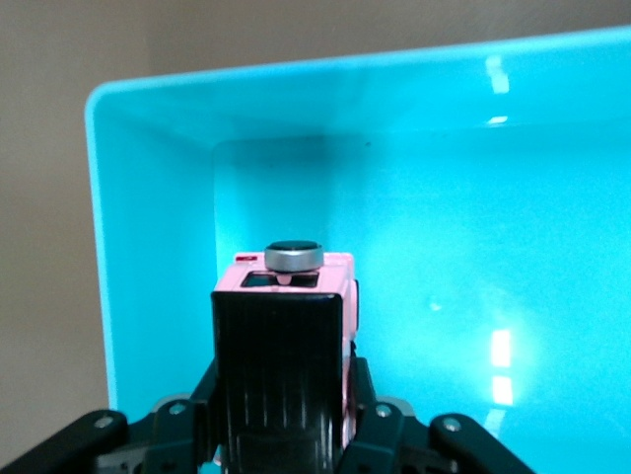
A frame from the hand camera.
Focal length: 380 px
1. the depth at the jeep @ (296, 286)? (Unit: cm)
Maybe 13.1 cm.
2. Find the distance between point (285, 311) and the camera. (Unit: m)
Roughly 0.126 m.
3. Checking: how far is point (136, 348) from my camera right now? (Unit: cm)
Approximately 19.0 cm.
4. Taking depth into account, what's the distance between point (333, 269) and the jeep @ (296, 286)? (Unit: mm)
Around 20 mm.
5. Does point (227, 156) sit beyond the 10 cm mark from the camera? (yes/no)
Yes
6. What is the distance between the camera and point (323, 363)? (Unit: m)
Roughly 0.125 m.
